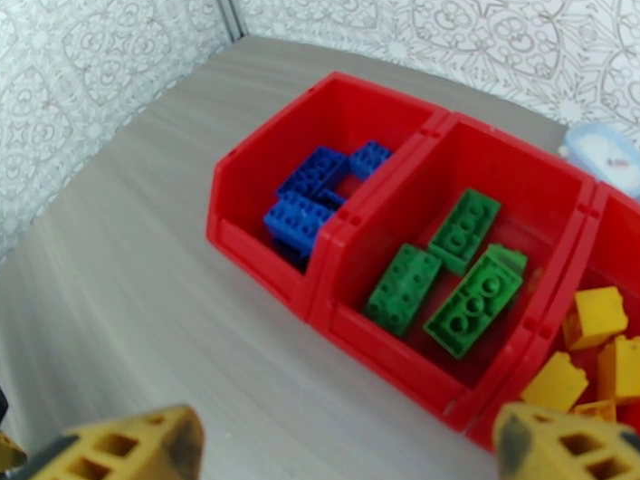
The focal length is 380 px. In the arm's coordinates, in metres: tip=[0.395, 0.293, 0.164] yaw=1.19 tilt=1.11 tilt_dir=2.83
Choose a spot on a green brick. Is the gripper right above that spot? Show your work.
Green brick: at (395, 302)
Spot straight below the gripper: (394, 457)
Offset right in the image: about 0.006 m
Offset up in the image: about 0.100 m
Image right, in the arm's axes = (cos(yaw), sin(yaw)) = (cos(1.19), sin(1.19)) = (0.372, 0.928)
Image up, in the arm's axes = (-sin(yaw), cos(yaw)) = (-0.928, 0.372)
Move = offset right * image right + offset up * image up = 0.006 * (0.372, 0.928) + 0.100 * (-0.928, 0.372) = (-0.091, 0.043) m
Goal = tip + move = (0.395, 0.293) + (-0.091, 0.043) = (0.304, 0.336) m
Distance to move = sqrt((-0.091)^2 + 0.043^2) = 0.101 m
Lined up (within 0.02 m)? 0.101 >= 0.02, so no
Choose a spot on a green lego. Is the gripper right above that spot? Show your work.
Green lego: at (490, 284)
Spot straight below the gripper: (394, 457)
Offset right in the image: about 0.070 m
Offset up in the image: about 0.101 m
Image right, in the arm's axes = (cos(yaw), sin(yaw)) = (cos(1.19), sin(1.19)) = (0.372, 0.928)
Image up, in the arm's axes = (-sin(yaw), cos(yaw)) = (-0.928, 0.372)
Move = offset right * image right + offset up * image up = 0.070 * (0.372, 0.928) + 0.101 * (-0.928, 0.372) = (-0.068, 0.103) m
Goal = tip + move = (0.395, 0.293) + (-0.068, 0.103) = (0.327, 0.396) m
Distance to move = sqrt((-0.068)^2 + 0.103^2) = 0.123 m
Lined up (within 0.02 m)? 0.123 >= 0.02, so no
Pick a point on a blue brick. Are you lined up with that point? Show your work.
Blue brick: at (367, 157)
Spot straight below the gripper: (394, 457)
Offset right in the image: about -0.007 m
Offset up in the image: about 0.239 m
Image right, in the arm's axes = (cos(yaw), sin(yaw)) = (cos(1.19), sin(1.19)) = (0.372, 0.928)
Image up, in the arm's axes = (-sin(yaw), cos(yaw)) = (-0.928, 0.372)
Move = offset right * image right + offset up * image up = -0.007 * (0.372, 0.928) + 0.239 * (-0.928, 0.372) = (-0.224, 0.082) m
Goal = tip + move = (0.395, 0.293) + (-0.224, 0.082) = (0.171, 0.375) m
Distance to move = sqrt((-0.224)^2 + 0.082^2) = 0.239 m
Lined up (within 0.02 m)? 0.239 >= 0.02, so no
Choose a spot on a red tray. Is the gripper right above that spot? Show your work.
Red tray: at (628, 250)
Spot straight below the gripper: (394, 457)
Offset right in the image: about 0.184 m
Offset up in the image: about 0.108 m
Image right, in the arm's axes = (cos(yaw), sin(yaw)) = (cos(1.19), sin(1.19)) = (0.372, 0.928)
Image up, in the arm's axes = (-sin(yaw), cos(yaw)) = (-0.928, 0.372)
Move = offset right * image right + offset up * image up = 0.184 * (0.372, 0.928) + 0.108 * (-0.928, 0.372) = (-0.032, 0.211) m
Goal = tip + move = (0.395, 0.293) + (-0.032, 0.211) = (0.363, 0.504) m
Distance to move = sqrt((-0.032)^2 + 0.211^2) = 0.213 m
Lined up (within 0.02 m)? 0.213 >= 0.02, so no
